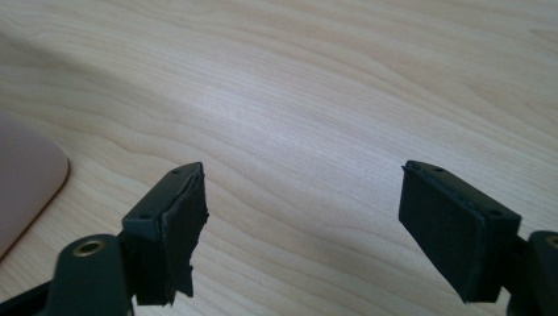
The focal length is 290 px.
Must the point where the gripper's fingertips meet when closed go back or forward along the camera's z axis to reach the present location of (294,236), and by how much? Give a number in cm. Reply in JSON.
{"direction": "forward", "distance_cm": 3.6}

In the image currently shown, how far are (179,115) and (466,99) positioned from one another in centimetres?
17.6

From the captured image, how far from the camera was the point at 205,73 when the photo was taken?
20.1 centimetres

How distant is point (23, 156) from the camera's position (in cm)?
15.5

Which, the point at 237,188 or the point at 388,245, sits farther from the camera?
the point at 237,188

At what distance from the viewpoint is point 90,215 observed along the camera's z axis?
16.9 centimetres

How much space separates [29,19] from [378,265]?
13.58 inches

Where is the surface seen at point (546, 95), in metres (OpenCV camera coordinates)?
(0.150, -0.035, 0.159)

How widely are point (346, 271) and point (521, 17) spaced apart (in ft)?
0.64

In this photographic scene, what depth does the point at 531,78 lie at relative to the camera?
0.17 m

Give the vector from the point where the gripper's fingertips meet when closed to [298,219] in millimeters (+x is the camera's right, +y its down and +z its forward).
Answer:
(1, 26, 39)

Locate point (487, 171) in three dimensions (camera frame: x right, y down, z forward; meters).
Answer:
(0.108, 0.007, 0.147)

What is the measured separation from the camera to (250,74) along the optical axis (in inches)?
7.67

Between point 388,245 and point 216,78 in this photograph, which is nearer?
point 388,245

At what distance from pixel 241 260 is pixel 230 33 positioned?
0.16 meters

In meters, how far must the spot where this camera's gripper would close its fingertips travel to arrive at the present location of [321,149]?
0.06

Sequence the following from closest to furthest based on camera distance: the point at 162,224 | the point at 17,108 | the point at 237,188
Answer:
the point at 162,224 < the point at 237,188 < the point at 17,108

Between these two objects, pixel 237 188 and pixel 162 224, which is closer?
pixel 162 224

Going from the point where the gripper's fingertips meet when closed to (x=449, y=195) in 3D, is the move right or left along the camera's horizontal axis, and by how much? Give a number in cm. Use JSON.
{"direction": "right", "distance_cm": 3.6}

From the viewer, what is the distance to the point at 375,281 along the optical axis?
135mm

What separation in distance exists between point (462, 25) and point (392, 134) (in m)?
0.10

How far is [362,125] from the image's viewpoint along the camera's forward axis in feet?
0.55

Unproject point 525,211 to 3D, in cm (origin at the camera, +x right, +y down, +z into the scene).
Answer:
(12.0, 2.6, 13.7)

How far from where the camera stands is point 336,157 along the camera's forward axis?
162mm

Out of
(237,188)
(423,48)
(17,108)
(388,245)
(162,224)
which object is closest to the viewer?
(162,224)

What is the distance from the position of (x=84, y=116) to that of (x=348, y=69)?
185 mm

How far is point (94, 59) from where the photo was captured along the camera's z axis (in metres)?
0.22
